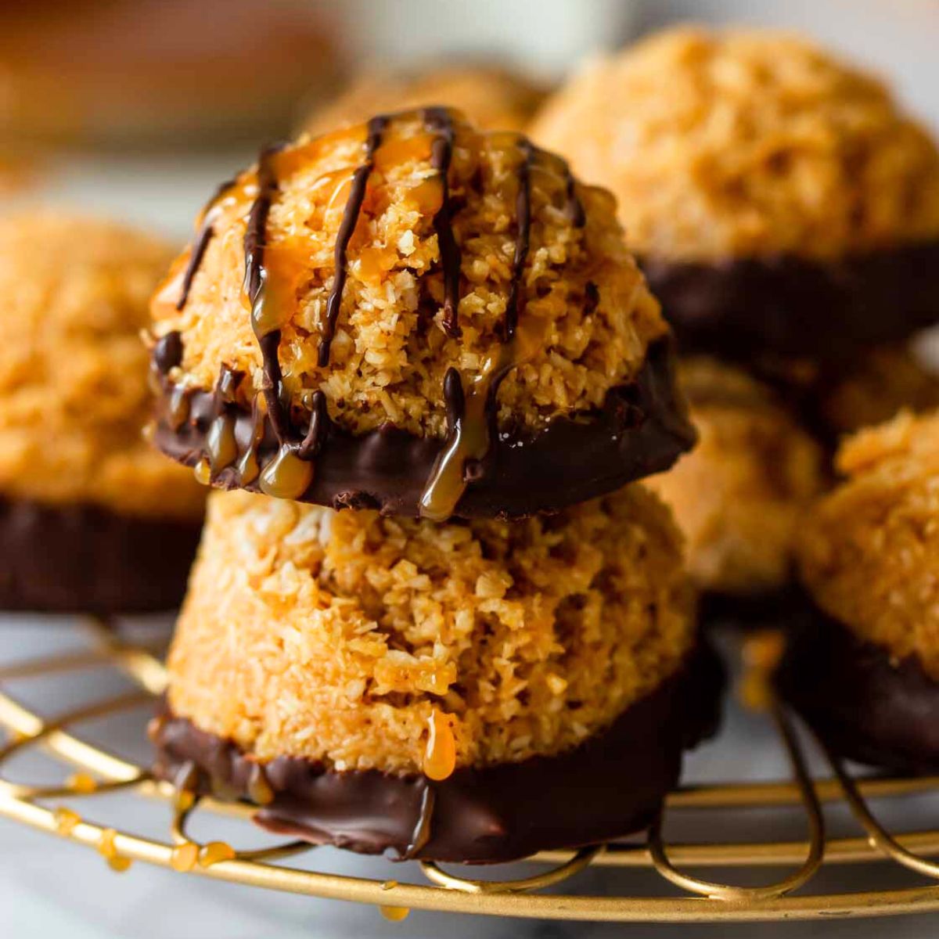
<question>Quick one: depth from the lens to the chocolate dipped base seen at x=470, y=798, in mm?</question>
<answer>Along the camera's viewing axis, the chocolate dipped base seen at x=470, y=798 is 163 mm out.</answer>
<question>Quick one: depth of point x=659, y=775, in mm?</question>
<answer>Along the camera's viewing axis, point x=659, y=775 is 172 mm out.</answer>
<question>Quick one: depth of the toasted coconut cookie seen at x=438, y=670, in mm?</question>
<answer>Along the camera's viewing axis, the toasted coconut cookie seen at x=438, y=670 is 163 mm out.</answer>
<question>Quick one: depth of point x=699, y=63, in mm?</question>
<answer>Along the camera's viewing axis, point x=699, y=63 is 222 mm out.</answer>
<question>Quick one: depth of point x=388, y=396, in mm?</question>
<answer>Along the camera's viewing axis, point x=388, y=396 is 156 mm out.</answer>
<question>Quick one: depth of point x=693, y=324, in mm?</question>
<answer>Along the camera's viewing axis, point x=693, y=324 is 208 mm out.</answer>
